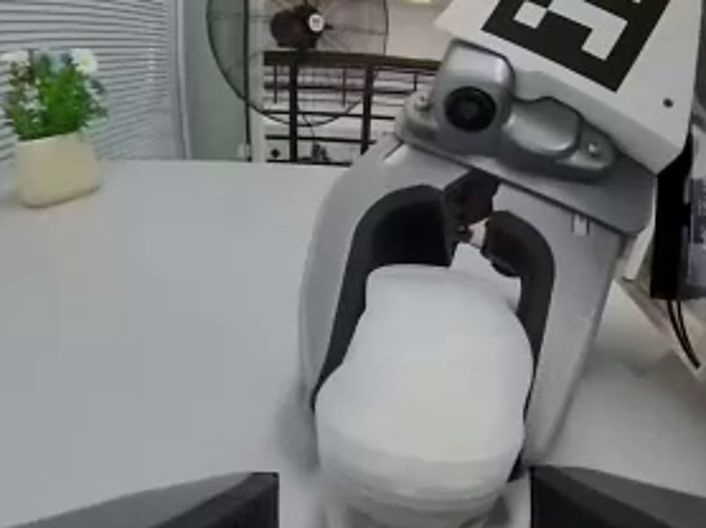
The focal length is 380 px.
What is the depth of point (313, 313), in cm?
13.6
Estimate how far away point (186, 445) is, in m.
0.140
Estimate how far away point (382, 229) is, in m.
0.146
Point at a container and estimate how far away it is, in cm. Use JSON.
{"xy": [417, 415], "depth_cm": 7.8}
